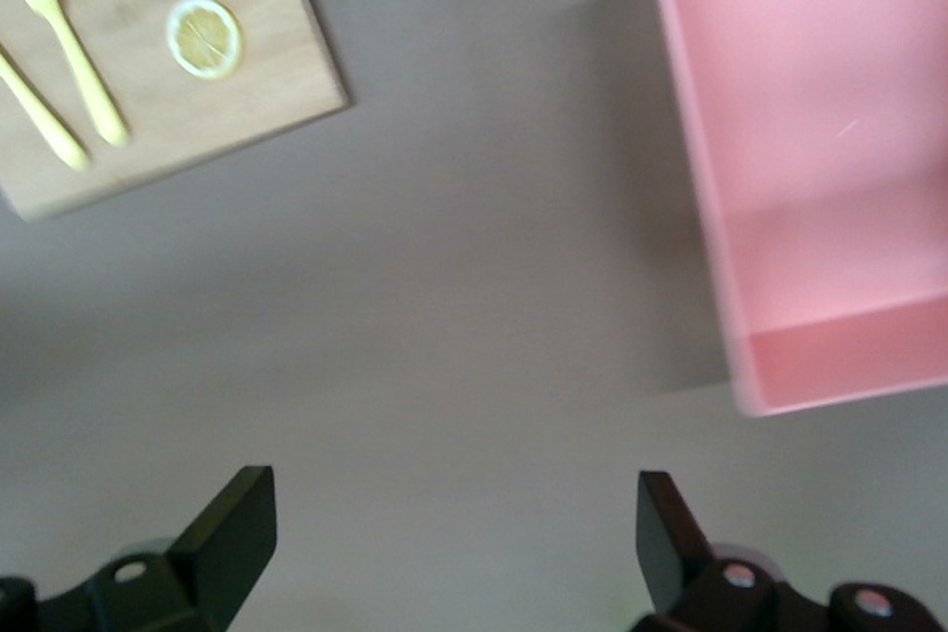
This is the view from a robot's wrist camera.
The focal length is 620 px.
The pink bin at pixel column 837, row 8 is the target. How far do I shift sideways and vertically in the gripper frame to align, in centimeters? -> 25.0 right and 20.3 up
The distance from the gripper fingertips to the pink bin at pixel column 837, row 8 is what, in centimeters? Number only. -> 43.4
